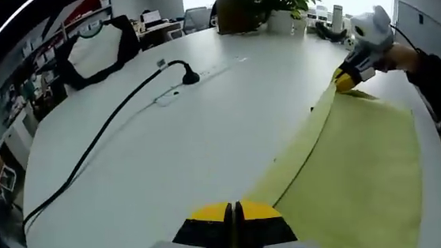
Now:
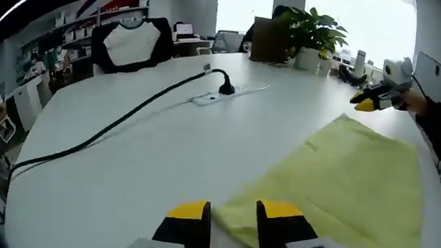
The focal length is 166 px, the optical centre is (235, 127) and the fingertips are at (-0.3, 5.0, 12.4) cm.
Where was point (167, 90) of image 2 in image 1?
[127, 99]
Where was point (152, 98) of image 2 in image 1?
[115, 111]
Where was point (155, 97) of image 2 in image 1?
[118, 110]
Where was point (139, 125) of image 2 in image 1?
[112, 143]
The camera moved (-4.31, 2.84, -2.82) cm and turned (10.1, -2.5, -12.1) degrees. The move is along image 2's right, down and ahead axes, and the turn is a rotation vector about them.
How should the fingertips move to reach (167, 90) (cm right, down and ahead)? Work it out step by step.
Match in image 1: (127, 99)
Lens distortion: too large to triangulate
Estimated depth ≈ 27.8 cm
Right of the camera ≈ -12.4 cm
Down from the camera ≈ -6.7 cm
Offset = (right, down, depth) − fingertips = (-12.4, -6.7, 27.8) − (-0.3, 5.0, 12.4) = (-12.1, -11.7, 15.4) cm
Between the fingers? no
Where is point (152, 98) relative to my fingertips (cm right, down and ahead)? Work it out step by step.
Match in image 1: (115, 111)
Lens distortion: too large to triangulate
Estimated depth ≈ 25.8 cm
Right of the camera ≈ -14.4 cm
Down from the camera ≈ -5.0 cm
Offset = (right, down, depth) − fingertips = (-14.4, -5.0, 25.8) − (-0.3, 5.0, 12.4) = (-14.1, -10.0, 13.4) cm
Between the fingers? no
